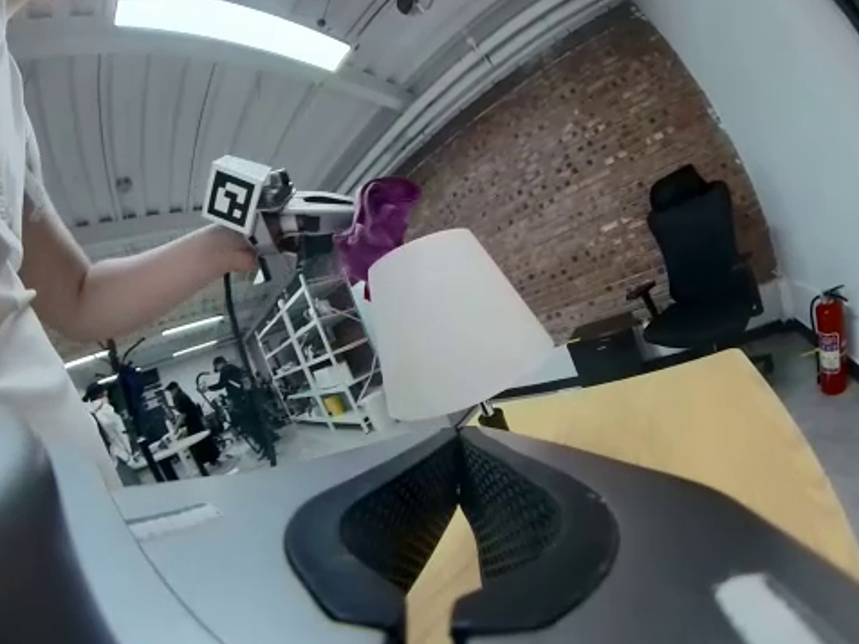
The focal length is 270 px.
**Hey, how wide's the shade @ (446,318) (millimeters)?**
Around 161 millimetres

**What is the Euclidean distance between the shade @ (446,318) and the cloth @ (383,215) (millimeters)?**
Around 155 millimetres

